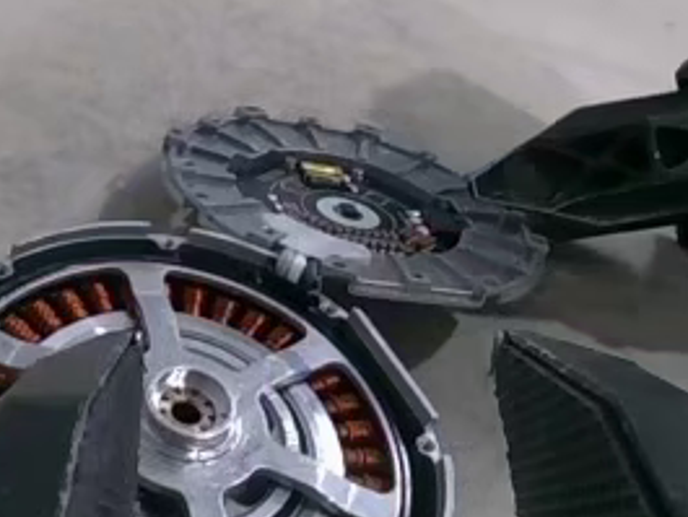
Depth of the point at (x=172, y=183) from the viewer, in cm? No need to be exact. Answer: ~22 centimeters
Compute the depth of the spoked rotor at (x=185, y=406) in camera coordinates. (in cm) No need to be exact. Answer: ~16 centimeters
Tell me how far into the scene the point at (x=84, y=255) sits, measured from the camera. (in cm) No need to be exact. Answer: ~18 centimeters
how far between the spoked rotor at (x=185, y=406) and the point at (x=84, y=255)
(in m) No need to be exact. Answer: ~0.04 meters
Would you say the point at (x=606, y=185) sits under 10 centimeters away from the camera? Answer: no
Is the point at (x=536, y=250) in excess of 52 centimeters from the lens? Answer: no
